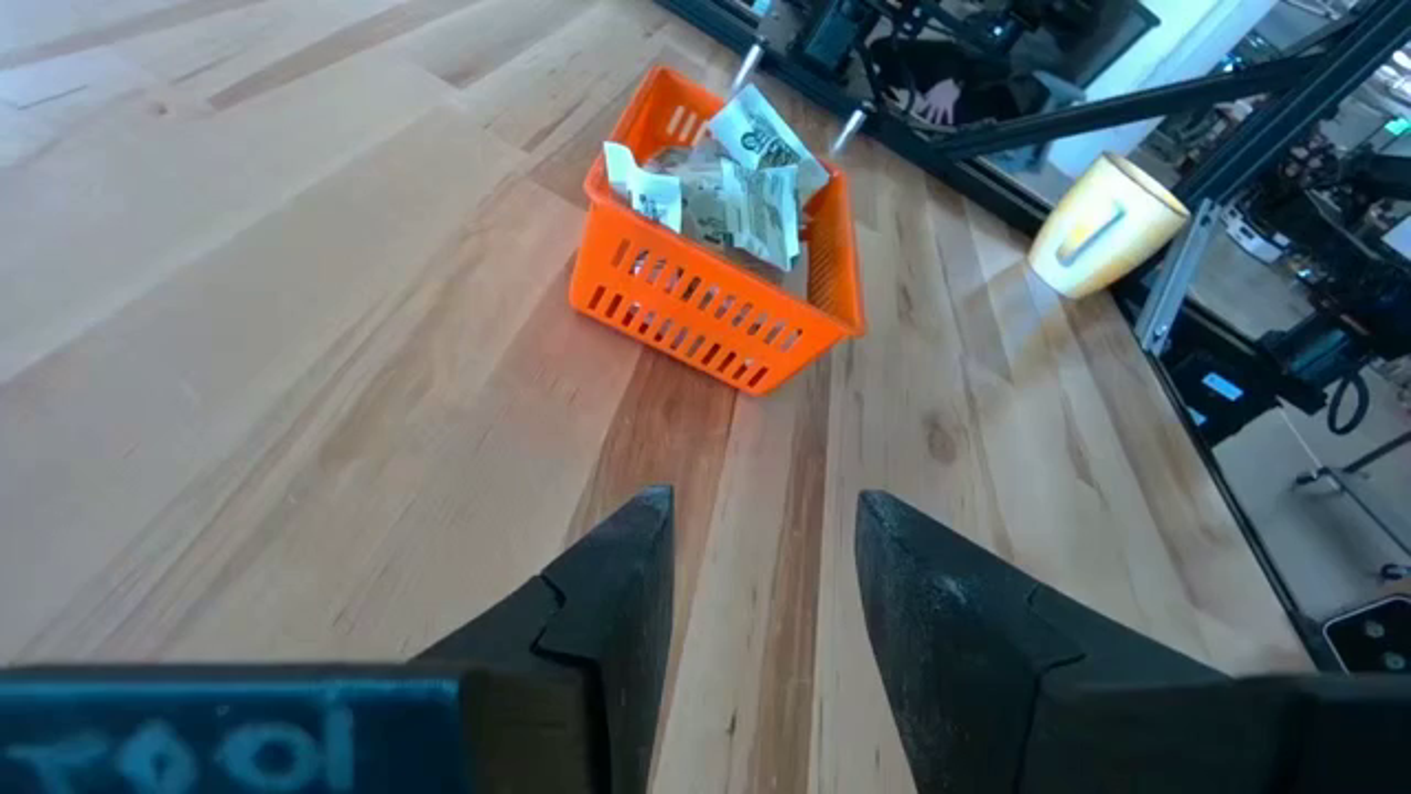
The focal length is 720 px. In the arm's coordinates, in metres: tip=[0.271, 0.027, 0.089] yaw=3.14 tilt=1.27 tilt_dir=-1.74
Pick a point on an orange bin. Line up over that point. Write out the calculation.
Orange bin: at (658, 287)
Spot straight below the gripper: (560, 781)
Gap right in the image: about -0.003 m
Gap up in the image: about 0.156 m
Image right, in the arm's axes = (cos(yaw), sin(yaw)) = (cos(3.14), sin(3.14)) = (-1.000, 0.002)
Image up, in the arm's axes = (-sin(yaw), cos(yaw)) = (-0.002, -1.000)
Move = gap right * image right + gap up * image up = -0.003 * (-1.000, 0.002) + 0.156 * (-0.002, -1.000) = (0.003, -0.156) m
Target = tip + move = (0.271, 0.027) + (0.003, -0.156) = (0.274, -0.129) m
Distance to move = sqrt(0.003^2 + (-0.156)^2) = 0.156 m
Lined up before the move (within 0.02 m)? 0.156 >= 0.02, so no
